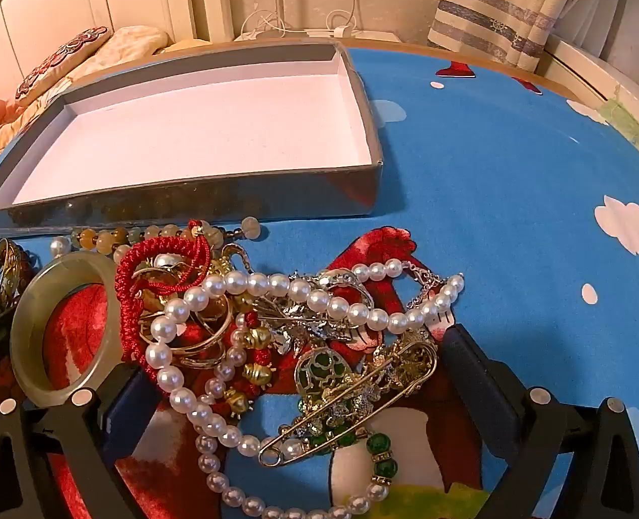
Q1. Depth estimate for the point at (216, 218), please. Measure in meters. Round it.
A1. 0.14 metres

Q2. Depth estimate for the point at (104, 258), please. Measure in meters. Round it.
A2. 0.12 metres

Q3. I'm trying to figure out if the point at (427, 188) or the point at (150, 76) is closer to the camera. Which?
A3. the point at (427, 188)

Q4. From where this photo was taken, how far away is the point at (113, 190)? Measure in meters. Round it.
A4. 0.12 metres

Q5. Would you say the point at (306, 353) sits under 0.05 metres away from the camera? (yes/no)
A5. no

Q6. Report the depth value at the point at (256, 30). Measure in meters. Round it.
A6. 0.79 metres

